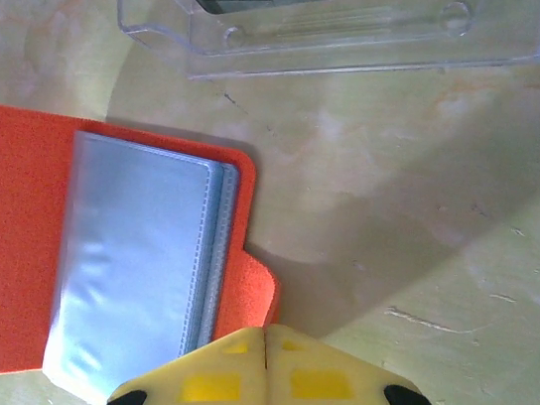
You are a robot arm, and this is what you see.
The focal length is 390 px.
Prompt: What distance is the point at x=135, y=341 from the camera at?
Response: approx. 13.2 centimetres

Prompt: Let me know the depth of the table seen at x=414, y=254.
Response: approx. 10.3 centimetres

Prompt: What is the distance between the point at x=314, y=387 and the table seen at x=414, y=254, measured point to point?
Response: approx. 4.8 centimetres

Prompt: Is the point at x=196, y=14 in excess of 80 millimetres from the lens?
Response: yep

